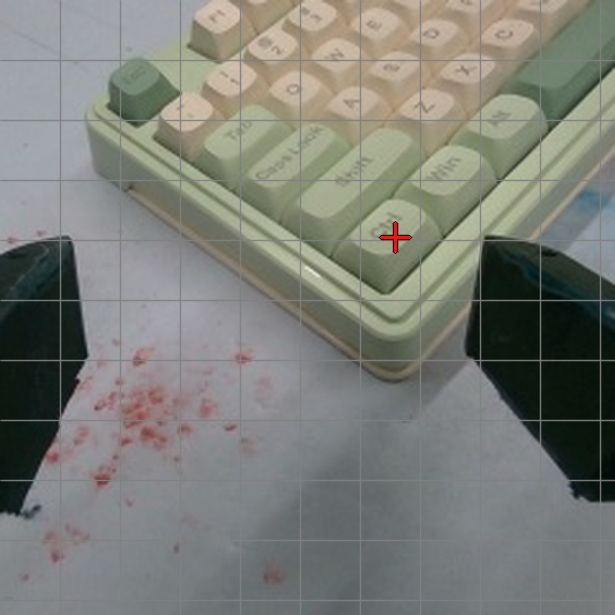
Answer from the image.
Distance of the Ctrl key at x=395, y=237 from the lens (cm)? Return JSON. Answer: {"value_cm": 13.5}
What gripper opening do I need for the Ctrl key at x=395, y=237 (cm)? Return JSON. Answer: {"value_cm": 2.2}
